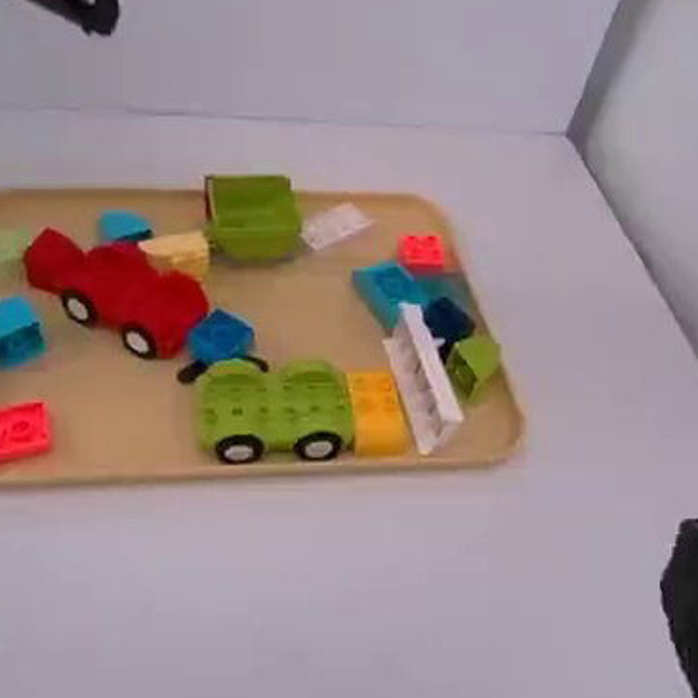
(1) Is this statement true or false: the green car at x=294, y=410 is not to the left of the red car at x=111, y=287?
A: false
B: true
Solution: B
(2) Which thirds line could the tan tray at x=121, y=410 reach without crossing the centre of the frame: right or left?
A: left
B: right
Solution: A
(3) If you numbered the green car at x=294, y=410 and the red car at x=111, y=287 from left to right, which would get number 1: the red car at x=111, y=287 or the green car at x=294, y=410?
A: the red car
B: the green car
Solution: A
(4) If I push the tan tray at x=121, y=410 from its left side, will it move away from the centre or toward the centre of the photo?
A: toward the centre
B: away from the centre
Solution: A
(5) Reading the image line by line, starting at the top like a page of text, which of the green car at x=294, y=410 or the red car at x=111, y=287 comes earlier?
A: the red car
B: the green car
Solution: A
